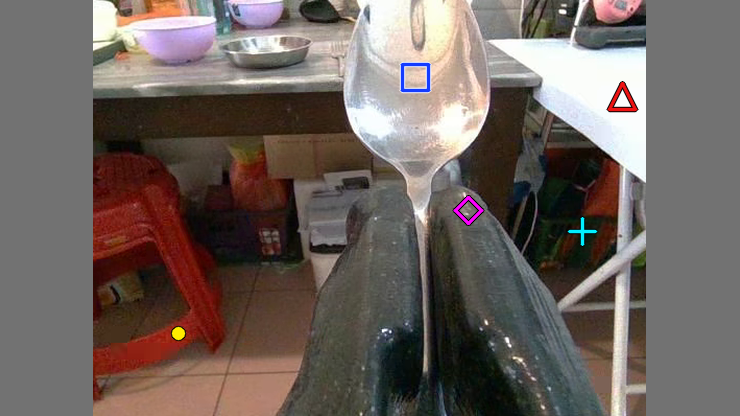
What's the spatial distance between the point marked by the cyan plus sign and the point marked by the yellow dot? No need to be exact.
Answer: A straight line from the point marked by the cyan plus sign to the point marked by the yellow dot would be 108 cm long.
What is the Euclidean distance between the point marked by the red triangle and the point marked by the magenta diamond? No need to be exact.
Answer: The actual distance between the point marked by the red triangle and the point marked by the magenta diamond is close to 55 cm.
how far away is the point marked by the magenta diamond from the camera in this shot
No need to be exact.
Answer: From where the picture was taken, the point marked by the magenta diamond is about 8 cm away.
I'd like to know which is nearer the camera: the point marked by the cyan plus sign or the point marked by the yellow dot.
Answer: In this photo, of the point marked by the cyan plus sign and the point marked by the yellow dot, the one closer to the camera is the point marked by the yellow dot.
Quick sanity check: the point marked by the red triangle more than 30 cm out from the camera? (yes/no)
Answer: yes
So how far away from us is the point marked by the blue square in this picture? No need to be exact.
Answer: In this image, the depth of the point marked by the blue square is roughly 11 cm.
